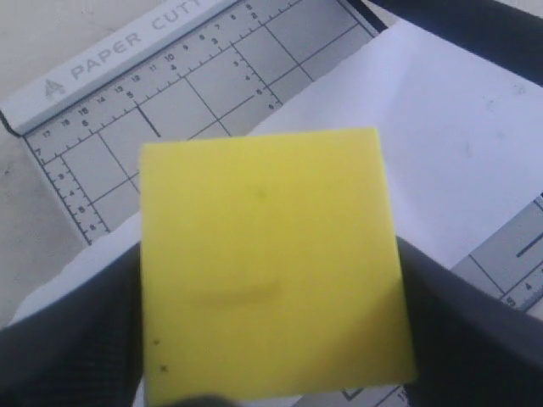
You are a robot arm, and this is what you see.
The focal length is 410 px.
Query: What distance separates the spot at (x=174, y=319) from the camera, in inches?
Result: It's 3.8in away.
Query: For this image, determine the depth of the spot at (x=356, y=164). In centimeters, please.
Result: Looks like 10.8cm.
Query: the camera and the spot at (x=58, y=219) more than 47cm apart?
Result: nope
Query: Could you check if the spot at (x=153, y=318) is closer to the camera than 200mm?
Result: yep
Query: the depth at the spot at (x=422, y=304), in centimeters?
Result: Maybe 9.3cm.
